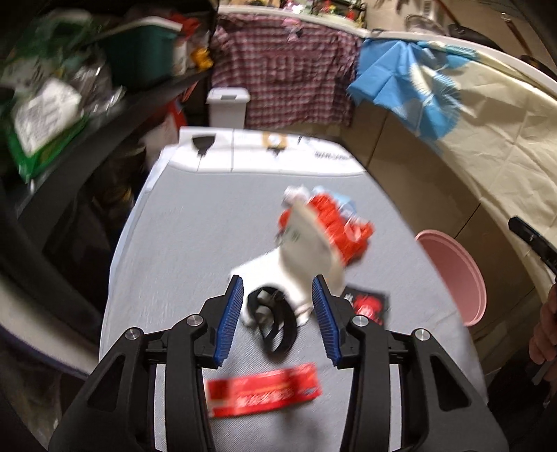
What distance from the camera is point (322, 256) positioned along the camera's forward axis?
18.6cm

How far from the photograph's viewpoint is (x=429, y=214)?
617 millimetres

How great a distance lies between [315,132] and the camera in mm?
1234

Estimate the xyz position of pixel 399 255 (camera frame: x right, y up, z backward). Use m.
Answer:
(0.187, -0.044, -0.296)

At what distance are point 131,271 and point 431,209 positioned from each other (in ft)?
2.685

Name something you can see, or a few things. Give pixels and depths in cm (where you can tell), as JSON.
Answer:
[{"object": "pink bucket", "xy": [456, 278], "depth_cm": 40.6}, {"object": "flat red carton", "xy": [265, 389], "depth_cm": 13.6}, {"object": "pale blue scrap", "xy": [348, 203], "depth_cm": 28.7}, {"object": "grey-covered table", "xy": [167, 264], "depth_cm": 22.8}, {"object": "black ring-shaped strap", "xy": [279, 323]}, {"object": "white crumpled wrapper", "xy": [299, 264]}]

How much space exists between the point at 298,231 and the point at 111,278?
0.228m

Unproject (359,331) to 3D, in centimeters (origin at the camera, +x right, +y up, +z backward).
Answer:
(3.0, -3.9, -6.8)

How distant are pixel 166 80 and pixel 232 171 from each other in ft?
1.130

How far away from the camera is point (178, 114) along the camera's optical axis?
0.668 meters

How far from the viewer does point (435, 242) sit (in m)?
0.432

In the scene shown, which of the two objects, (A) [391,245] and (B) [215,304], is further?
(A) [391,245]

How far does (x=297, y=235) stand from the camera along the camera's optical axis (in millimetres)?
207

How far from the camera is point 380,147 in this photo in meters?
0.877

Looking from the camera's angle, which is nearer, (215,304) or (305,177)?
(215,304)

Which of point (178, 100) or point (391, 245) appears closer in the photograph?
point (391, 245)

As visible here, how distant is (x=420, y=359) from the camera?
0.160 feet

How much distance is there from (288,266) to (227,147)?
0.321 m
